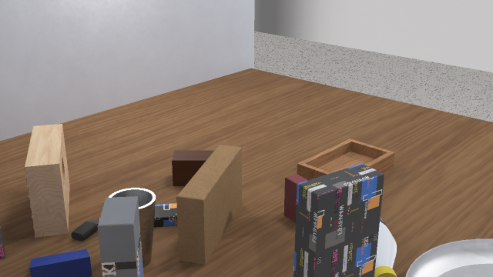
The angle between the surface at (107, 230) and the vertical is 0°.
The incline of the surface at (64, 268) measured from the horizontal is 90°.
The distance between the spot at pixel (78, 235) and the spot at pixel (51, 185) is 7.2 cm.
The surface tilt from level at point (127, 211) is 0°.
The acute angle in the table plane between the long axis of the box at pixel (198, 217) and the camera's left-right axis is 75°.
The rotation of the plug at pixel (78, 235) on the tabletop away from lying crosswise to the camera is 67°.
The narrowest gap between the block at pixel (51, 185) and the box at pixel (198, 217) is 16.6 cm.
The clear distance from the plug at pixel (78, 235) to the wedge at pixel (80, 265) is 1.7 cm.
